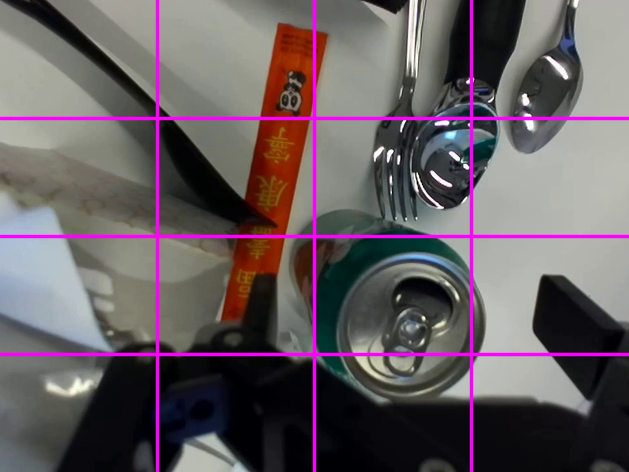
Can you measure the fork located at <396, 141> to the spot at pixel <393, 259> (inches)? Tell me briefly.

About 5.1 inches, straight-line.

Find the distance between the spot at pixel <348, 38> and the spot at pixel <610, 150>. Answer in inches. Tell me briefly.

Approximately 7.2 inches.

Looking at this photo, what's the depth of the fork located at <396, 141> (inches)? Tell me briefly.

I'd estimate 11.0 inches.

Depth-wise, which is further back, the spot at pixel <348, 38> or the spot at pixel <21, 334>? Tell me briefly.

The spot at pixel <348, 38> is the farther one.

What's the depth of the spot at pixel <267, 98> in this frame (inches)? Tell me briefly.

Close to 10.8 inches.

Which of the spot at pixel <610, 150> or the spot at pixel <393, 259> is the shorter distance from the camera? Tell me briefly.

The spot at pixel <393, 259>.

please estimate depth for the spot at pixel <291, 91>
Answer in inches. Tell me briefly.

I'd say 10.9 inches.

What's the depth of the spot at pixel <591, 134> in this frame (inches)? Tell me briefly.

I'd say 12.0 inches.

